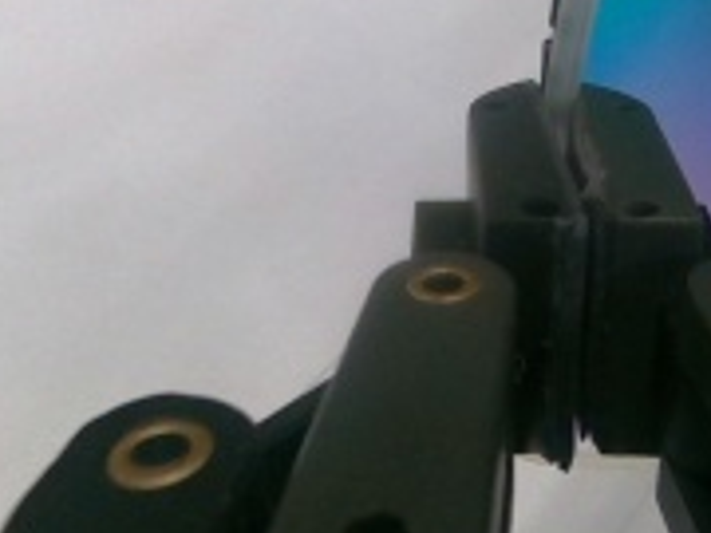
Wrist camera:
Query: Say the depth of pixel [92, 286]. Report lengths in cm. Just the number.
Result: 25.8
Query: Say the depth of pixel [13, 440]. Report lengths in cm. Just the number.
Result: 23.7
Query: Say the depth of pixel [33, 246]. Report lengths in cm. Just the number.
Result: 26.3
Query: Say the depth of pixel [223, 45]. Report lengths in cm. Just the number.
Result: 30.3
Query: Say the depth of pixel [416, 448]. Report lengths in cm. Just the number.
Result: 6.2
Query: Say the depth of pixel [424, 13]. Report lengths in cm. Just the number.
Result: 31.8
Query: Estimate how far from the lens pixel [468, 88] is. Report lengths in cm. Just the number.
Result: 30.3
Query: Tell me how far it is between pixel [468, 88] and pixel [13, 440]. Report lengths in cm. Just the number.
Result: 17.9
